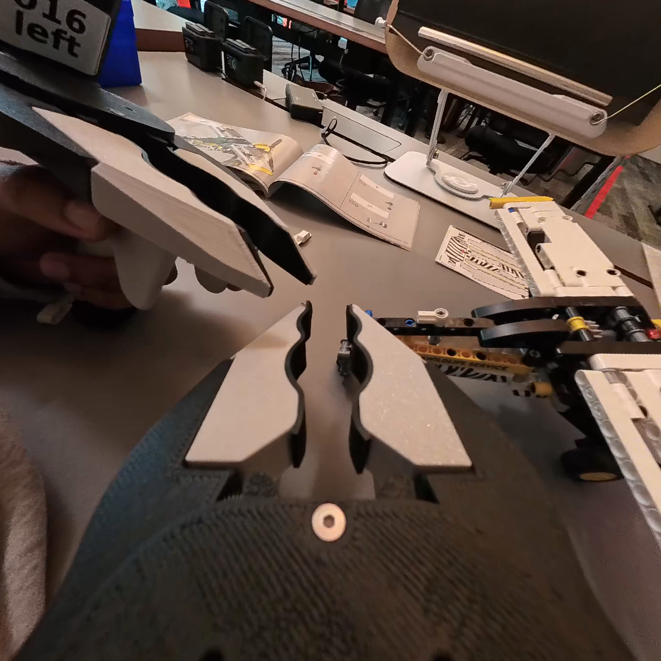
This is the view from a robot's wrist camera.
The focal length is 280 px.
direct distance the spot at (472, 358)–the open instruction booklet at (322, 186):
0.260 metres
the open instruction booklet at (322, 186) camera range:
0.319 metres
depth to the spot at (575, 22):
0.270 metres
